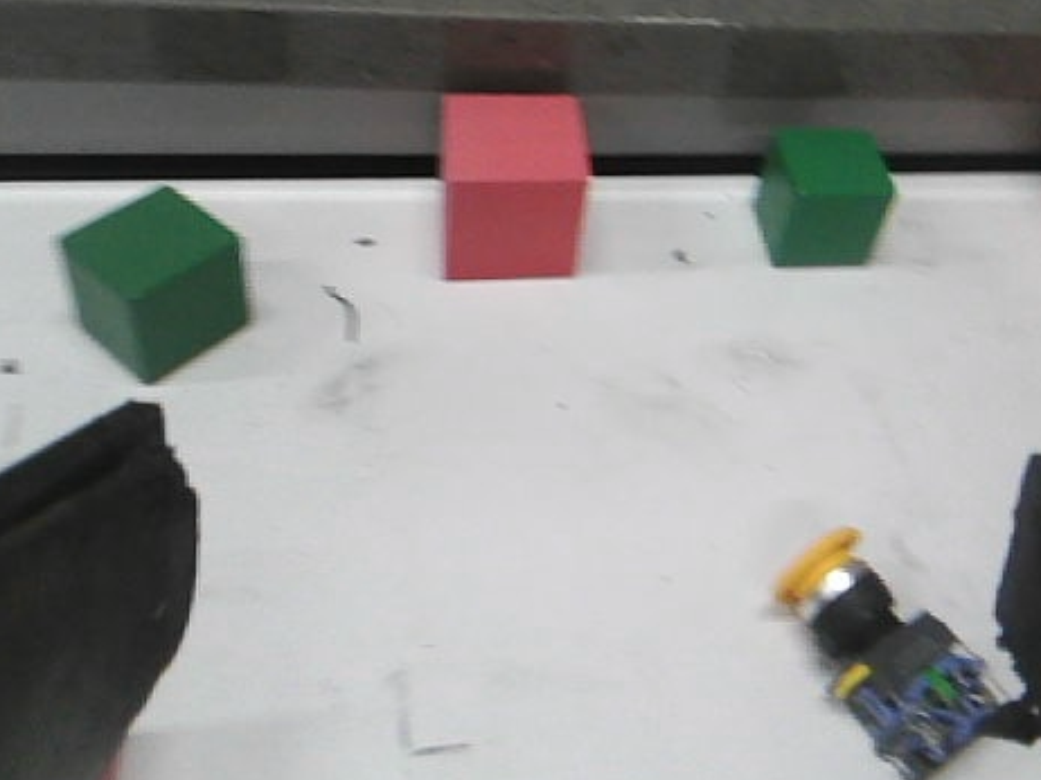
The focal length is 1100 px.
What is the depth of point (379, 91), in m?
0.50
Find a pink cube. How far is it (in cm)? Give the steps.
Position in the image: (517, 149)
Edges: (515, 95), (515, 276)
Size in the image = 276 − 95 = 181 px
True size ≈ 8.0 cm
Distance from the camera = focal length × true size / size in the image = 1100 × 8.0 / 181 = 48.6 cm
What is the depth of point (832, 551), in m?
0.38
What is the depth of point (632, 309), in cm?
49.0
